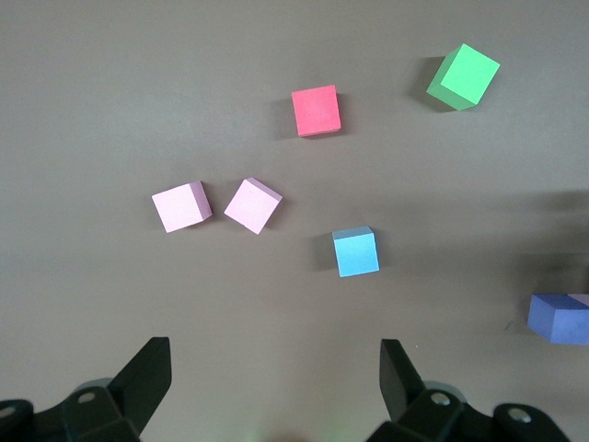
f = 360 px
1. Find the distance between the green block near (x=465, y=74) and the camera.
~48.6 cm
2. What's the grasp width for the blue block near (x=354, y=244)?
~6.1 cm
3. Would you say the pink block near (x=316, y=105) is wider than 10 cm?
no
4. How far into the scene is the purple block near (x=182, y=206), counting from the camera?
~53.0 cm
